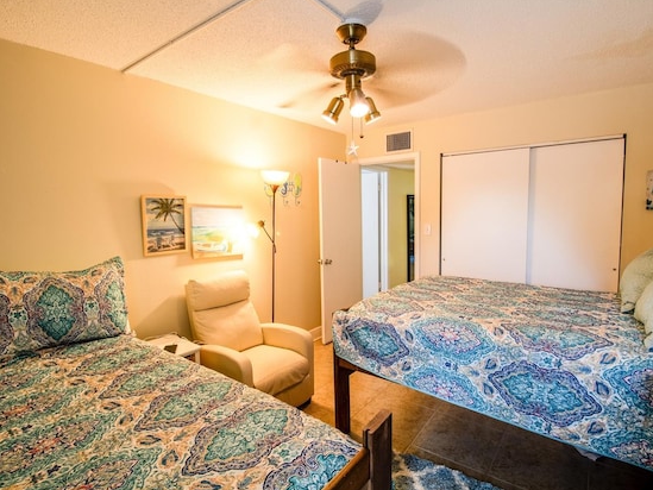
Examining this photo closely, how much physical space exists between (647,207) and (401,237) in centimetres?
337

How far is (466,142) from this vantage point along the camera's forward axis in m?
3.63

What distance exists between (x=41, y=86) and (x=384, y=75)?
2.18 metres

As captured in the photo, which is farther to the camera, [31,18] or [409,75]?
[409,75]

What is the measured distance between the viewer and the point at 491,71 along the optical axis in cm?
251

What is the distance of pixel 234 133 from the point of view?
312cm

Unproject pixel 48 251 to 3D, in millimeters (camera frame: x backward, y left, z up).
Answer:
(-2127, 1715, -40)

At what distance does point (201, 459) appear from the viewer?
1.03 metres

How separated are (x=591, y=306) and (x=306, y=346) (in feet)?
6.13

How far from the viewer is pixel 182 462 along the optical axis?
40.0 inches

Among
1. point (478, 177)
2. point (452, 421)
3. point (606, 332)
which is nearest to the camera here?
point (606, 332)

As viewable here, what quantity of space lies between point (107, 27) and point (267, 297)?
242cm

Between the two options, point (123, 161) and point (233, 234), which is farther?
point (233, 234)

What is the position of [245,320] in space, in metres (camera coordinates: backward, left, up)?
(-2.78, 0.65, -0.60)

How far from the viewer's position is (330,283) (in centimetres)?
377

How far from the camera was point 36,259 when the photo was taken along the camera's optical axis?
6.82 feet

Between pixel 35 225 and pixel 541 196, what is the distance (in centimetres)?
401

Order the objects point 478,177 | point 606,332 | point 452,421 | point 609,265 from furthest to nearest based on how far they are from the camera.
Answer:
point 478,177, point 609,265, point 452,421, point 606,332

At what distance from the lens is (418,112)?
138 inches

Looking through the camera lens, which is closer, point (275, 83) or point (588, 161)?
point (275, 83)

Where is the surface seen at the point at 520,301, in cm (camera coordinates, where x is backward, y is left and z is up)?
(-230, -126, -37)

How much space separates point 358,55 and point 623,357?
1.92m

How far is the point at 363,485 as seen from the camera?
108cm
